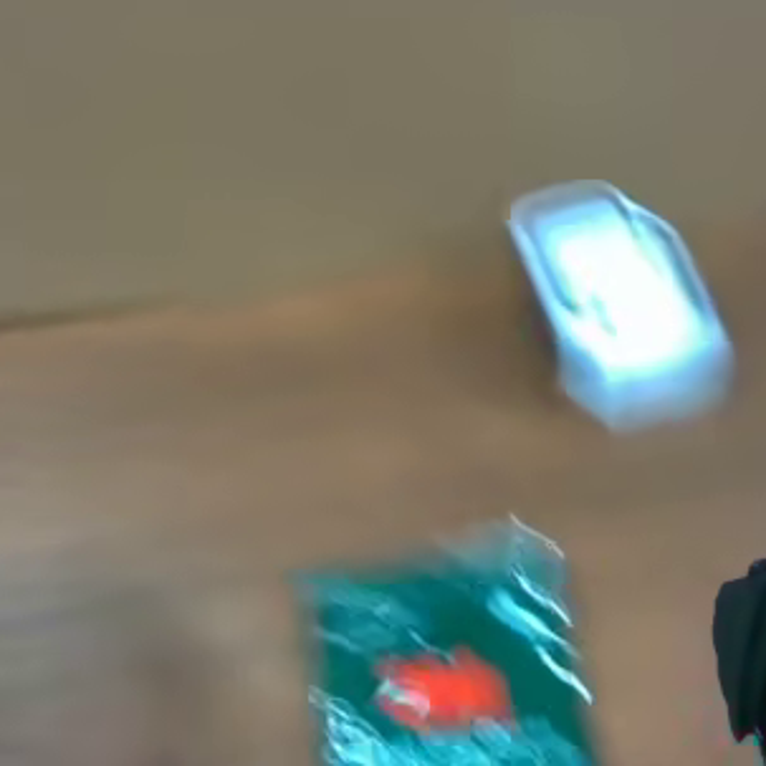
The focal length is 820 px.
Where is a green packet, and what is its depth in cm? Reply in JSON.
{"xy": [446, 688], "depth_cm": 43.7}
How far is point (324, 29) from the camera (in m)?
0.501
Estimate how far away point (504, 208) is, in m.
0.631
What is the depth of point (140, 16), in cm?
47.7
